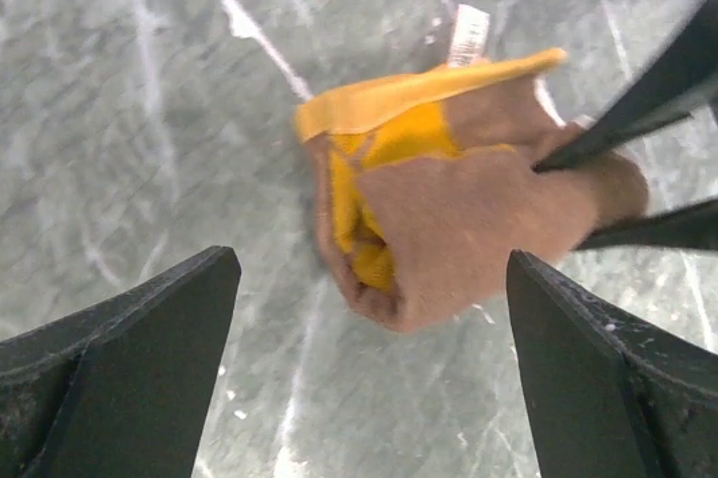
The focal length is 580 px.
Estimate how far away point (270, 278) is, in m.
0.24
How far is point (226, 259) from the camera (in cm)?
14.5
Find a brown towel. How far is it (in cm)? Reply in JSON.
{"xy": [404, 175], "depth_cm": 21.9}
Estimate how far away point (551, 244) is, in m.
0.23
